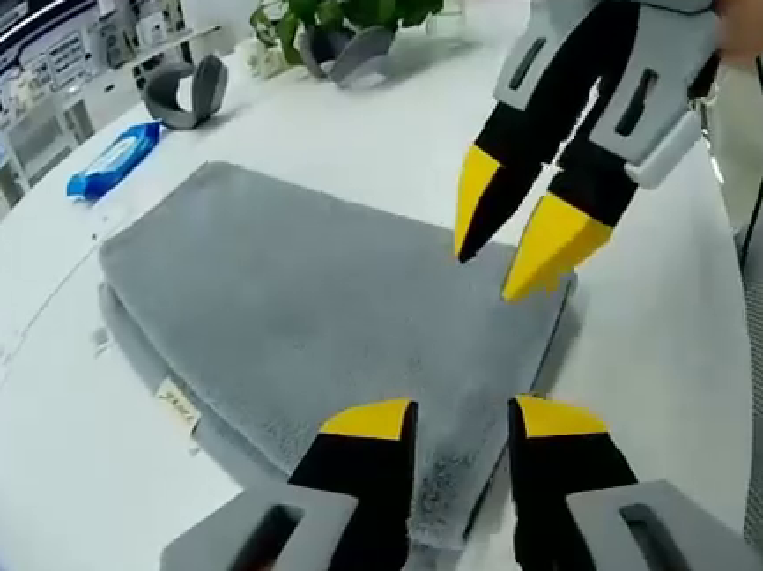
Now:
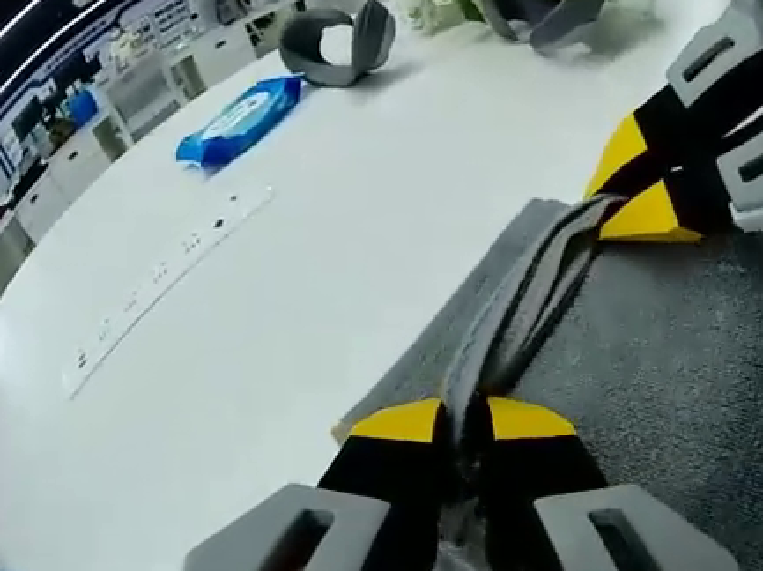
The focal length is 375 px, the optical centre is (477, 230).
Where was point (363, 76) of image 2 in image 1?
[204, 120]
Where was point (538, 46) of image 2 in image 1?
[338, 81]
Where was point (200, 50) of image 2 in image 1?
[90, 94]
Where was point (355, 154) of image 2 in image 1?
[185, 180]
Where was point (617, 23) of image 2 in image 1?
[425, 53]
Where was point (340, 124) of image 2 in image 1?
[181, 159]
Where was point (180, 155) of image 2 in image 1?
[69, 191]
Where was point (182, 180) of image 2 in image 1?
[70, 212]
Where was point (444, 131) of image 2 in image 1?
[245, 157]
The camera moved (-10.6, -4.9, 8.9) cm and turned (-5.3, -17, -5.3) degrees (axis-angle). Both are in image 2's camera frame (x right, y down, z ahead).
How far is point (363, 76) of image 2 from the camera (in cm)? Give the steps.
Match in image 1: (204, 120)
Lens distortion: too large to triangulate
Depth by eye ≈ 44.7 cm
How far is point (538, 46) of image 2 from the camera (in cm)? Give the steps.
Match in image 1: (338, 81)
Lens distortion: too large to triangulate
Depth by eye ≈ 41.5 cm
